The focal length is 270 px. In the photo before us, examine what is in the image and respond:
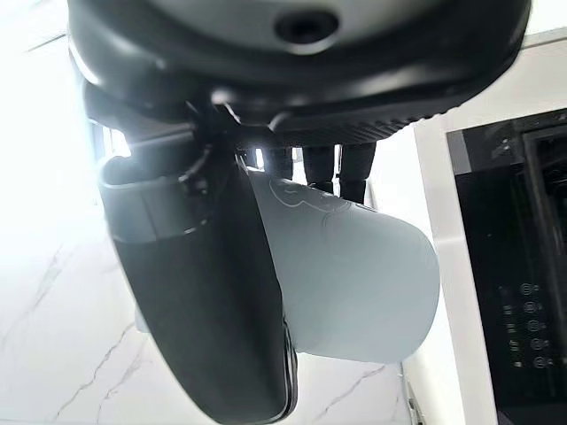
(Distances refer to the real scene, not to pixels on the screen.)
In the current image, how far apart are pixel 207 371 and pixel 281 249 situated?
47mm

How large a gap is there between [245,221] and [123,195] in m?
0.031

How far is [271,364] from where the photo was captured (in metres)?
0.092

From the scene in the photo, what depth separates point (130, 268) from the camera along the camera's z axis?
0.070 m

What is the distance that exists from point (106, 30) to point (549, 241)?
48.7 centimetres

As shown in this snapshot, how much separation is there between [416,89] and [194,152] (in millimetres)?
47

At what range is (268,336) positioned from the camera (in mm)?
88

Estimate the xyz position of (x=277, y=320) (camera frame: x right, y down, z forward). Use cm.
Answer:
(-0.2, 3.4, 9.2)

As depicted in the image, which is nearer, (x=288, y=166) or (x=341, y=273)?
(x=341, y=273)

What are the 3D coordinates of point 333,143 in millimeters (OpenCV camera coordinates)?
(16, -25, 87)

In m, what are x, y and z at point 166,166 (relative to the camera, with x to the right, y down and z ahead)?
(-0.027, -0.012, 0.062)

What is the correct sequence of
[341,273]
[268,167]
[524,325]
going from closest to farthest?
[341,273], [268,167], [524,325]

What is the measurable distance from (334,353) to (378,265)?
0.139 feet

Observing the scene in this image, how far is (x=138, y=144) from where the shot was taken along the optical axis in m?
0.060

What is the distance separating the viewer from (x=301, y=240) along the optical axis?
0.105m

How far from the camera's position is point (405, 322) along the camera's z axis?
0.115m

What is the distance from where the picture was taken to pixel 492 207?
0.363 metres

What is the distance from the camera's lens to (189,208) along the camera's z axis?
64 mm

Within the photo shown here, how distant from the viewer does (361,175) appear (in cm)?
15.5

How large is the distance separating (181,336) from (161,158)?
53 mm

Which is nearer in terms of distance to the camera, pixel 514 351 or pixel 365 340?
pixel 365 340

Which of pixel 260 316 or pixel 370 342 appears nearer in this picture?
pixel 260 316

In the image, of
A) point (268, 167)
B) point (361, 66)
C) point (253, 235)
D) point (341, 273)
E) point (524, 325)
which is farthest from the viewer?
point (524, 325)
